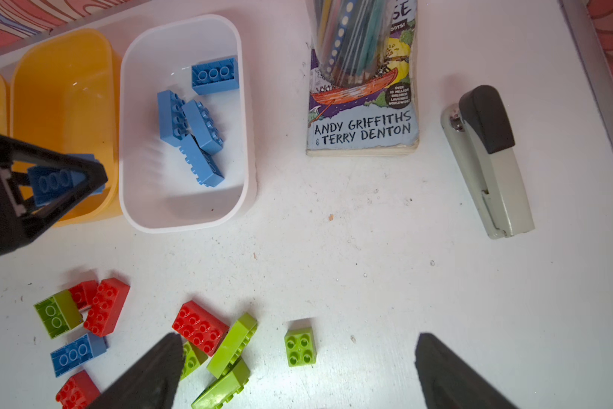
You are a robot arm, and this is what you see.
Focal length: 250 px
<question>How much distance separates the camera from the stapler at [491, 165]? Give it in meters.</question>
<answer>It's roughly 0.251 m from the lens.</answer>
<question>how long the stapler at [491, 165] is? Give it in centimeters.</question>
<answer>I make the stapler at [491, 165] about 14.4 cm.</answer>
